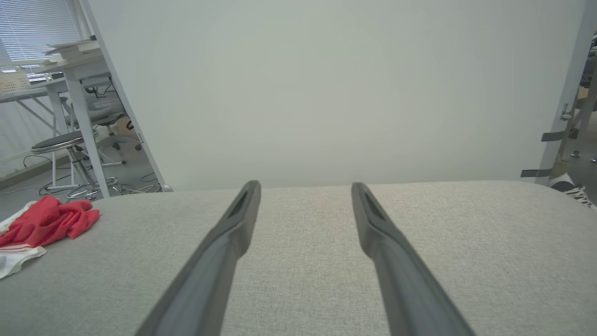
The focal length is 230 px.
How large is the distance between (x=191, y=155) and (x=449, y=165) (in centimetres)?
80.4

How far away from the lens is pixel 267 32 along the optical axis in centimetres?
56.1

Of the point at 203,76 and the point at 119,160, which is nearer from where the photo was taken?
the point at 203,76

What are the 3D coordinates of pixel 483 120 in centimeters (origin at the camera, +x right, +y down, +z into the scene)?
(43.6, -11.1, 52.3)

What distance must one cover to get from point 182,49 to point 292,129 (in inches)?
15.14

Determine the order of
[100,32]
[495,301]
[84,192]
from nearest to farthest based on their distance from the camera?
[495,301]
[100,32]
[84,192]

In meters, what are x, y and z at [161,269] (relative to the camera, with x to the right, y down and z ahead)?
(-0.188, 0.140, 0.307)

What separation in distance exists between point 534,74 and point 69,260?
95.2 centimetres

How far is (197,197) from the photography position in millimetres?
504

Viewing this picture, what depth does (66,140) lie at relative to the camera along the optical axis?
119.6cm

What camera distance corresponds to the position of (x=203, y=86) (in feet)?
2.198

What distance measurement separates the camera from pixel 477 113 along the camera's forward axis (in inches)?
20.51

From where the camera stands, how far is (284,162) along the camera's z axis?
0.718m

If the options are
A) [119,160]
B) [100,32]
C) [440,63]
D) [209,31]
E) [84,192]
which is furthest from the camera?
[119,160]

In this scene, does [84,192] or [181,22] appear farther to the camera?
[84,192]

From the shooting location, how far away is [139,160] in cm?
218.6

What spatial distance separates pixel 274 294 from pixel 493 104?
0.605 metres

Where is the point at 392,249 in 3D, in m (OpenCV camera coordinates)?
(0.030, 0.026, 0.072)

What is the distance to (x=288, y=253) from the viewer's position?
0.305 meters

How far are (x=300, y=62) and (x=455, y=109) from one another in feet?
1.281

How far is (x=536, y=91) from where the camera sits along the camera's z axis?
0.471 metres

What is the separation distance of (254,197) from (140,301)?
0.921 ft

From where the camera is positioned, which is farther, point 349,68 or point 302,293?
point 349,68
